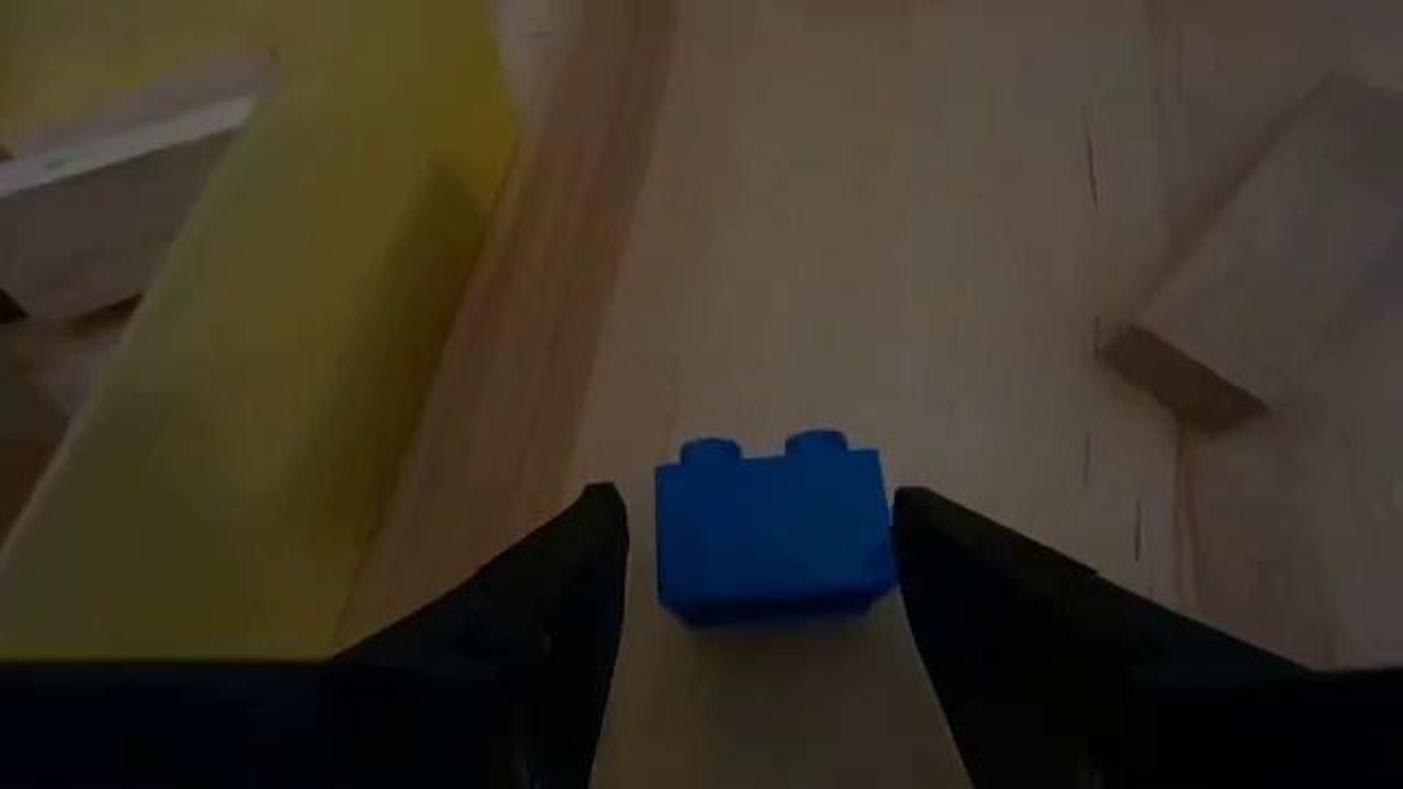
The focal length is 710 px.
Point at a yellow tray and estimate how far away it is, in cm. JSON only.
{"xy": [261, 375], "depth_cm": 9.5}
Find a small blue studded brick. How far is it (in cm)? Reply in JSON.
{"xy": [772, 527], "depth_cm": 9.6}
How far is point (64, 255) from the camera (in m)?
0.125
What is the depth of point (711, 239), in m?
0.152
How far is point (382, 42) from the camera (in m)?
0.108
